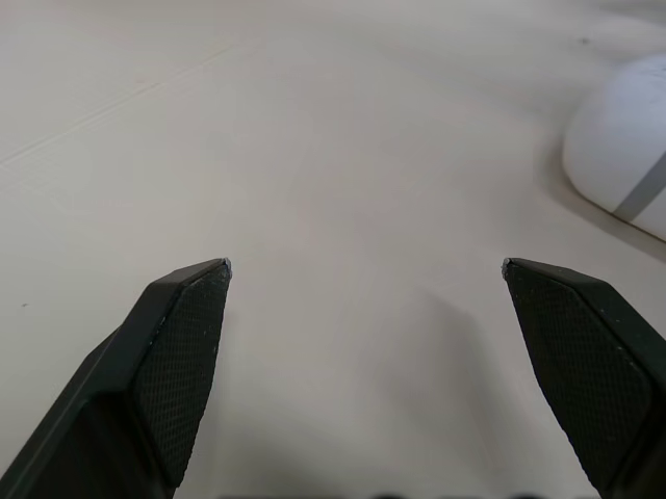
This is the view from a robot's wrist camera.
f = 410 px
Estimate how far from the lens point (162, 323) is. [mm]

65 mm

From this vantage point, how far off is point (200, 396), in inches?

3.1 in

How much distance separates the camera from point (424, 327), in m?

0.122 m

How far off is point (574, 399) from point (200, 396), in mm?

70 mm

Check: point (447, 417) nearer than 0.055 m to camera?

No

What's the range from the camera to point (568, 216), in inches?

6.7 in

